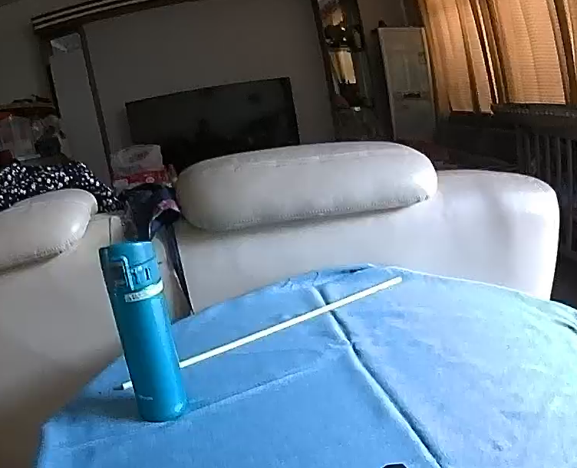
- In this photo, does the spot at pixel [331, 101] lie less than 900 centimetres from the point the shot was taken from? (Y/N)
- Y
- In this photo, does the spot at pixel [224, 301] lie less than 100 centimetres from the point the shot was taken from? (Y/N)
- Y
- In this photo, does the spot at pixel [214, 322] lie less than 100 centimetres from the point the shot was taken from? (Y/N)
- Y
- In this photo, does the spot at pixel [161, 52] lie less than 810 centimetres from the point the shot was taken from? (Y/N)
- Y
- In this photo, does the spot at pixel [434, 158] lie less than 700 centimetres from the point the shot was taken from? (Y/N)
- Y
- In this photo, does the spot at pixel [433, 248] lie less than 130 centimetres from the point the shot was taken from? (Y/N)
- Y
